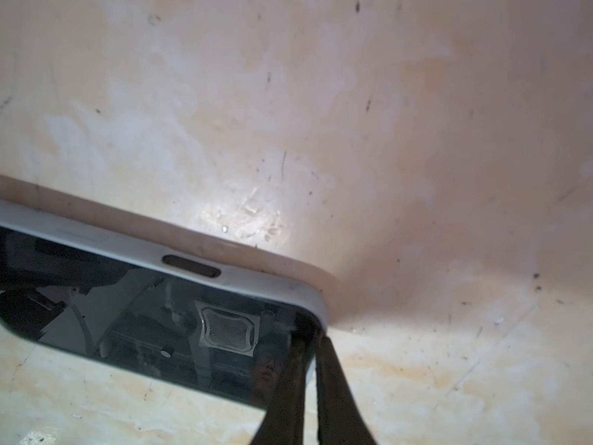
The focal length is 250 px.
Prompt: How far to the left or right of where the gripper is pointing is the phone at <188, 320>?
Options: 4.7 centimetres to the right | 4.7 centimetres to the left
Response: 4.7 centimetres to the left

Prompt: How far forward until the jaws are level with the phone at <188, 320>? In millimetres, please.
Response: 9 millimetres

